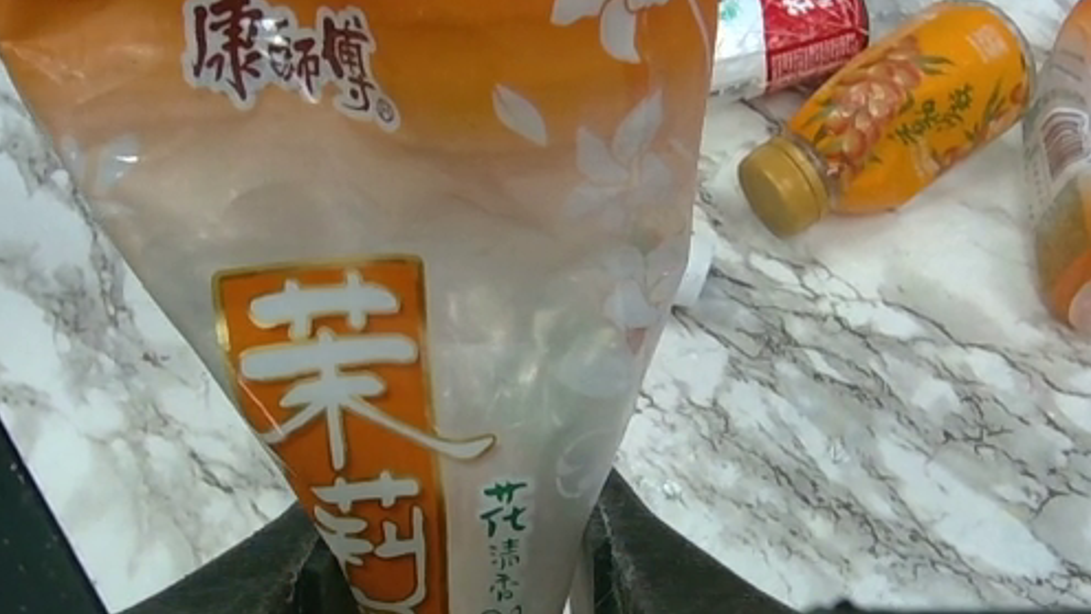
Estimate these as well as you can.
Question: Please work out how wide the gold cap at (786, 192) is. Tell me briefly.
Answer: Just about 0.032 m.

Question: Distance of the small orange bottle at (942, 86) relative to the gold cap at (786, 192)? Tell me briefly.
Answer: Roughly 0.071 m in a straight line.

